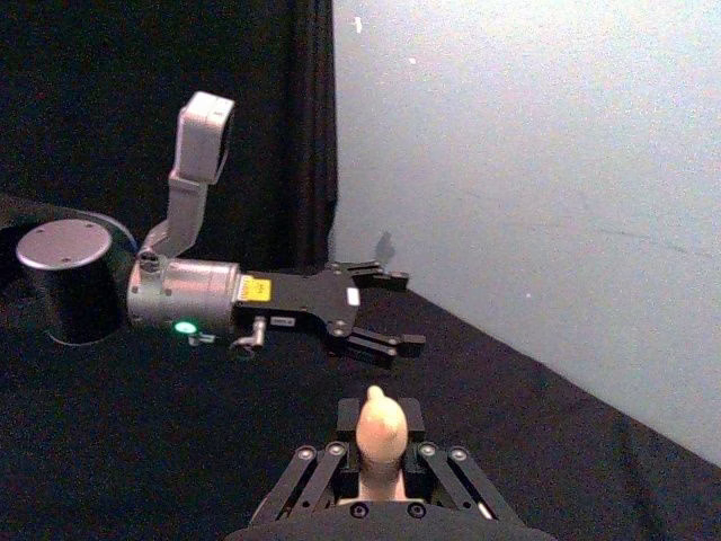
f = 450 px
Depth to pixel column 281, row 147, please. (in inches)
36.8 in

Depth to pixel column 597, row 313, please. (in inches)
18.7 in

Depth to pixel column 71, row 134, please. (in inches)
29.7 in

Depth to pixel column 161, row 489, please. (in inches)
13.4 in

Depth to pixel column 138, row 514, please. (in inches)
12.5 in

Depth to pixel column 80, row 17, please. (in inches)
28.3 in

